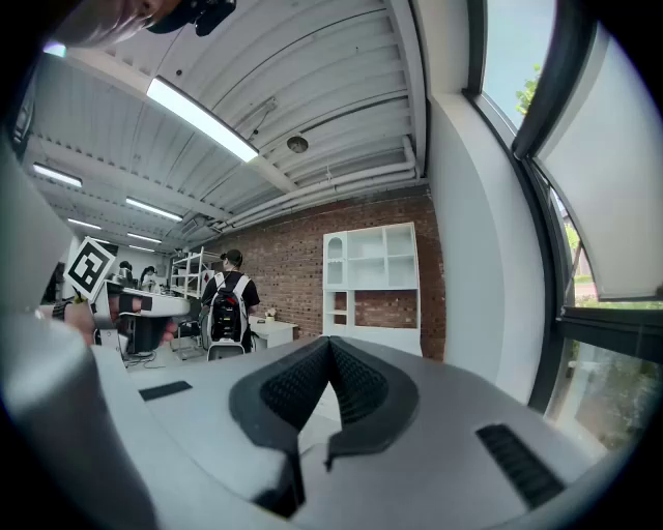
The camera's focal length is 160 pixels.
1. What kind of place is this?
It is an indoor office or workshop space with a brick wall and a white corrugated ceiling.
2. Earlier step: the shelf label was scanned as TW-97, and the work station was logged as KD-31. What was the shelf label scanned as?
The shelf label was scanned as TW-97.
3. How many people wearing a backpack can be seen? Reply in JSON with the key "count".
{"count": 1}
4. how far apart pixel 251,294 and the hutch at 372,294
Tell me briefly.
I'd say 1.28 m.
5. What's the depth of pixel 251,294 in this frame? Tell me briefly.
Depth: 1.32 m.
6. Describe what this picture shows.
A wide-angle view past a gripper's dark jaws shows a workspace with a brick wall, a white shelving unit, large windows on the right, and a person with a backpack seen from behind.
